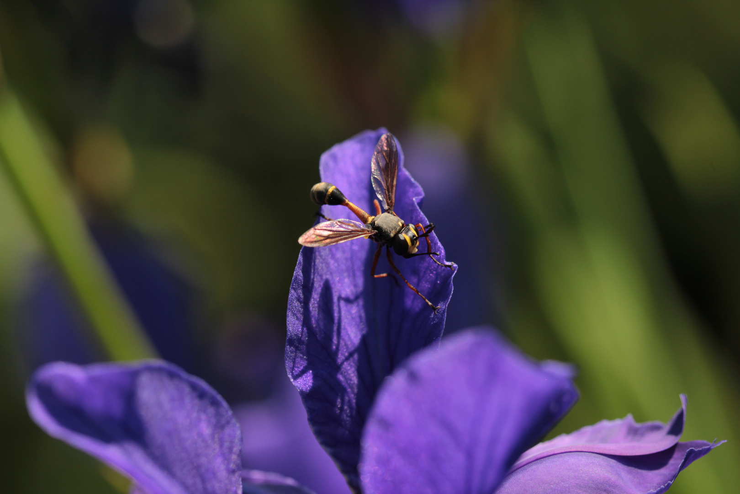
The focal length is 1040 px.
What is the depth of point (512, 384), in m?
0.087
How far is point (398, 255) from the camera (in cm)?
10.7
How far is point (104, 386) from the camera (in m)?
0.098
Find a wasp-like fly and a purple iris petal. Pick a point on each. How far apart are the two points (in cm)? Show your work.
Wasp-like fly: pixel (375, 223), depth ≈ 10.8 cm
Purple iris petal: pixel (356, 307), depth ≈ 10.2 cm
Offset across the image ≈ 0.9 cm
Depth offset = 10.8 - 10.2 = 0.6 cm
Distance = √(offset across the image² + depth offset²) = √(0.9² + 0.6²) = 1.1 cm
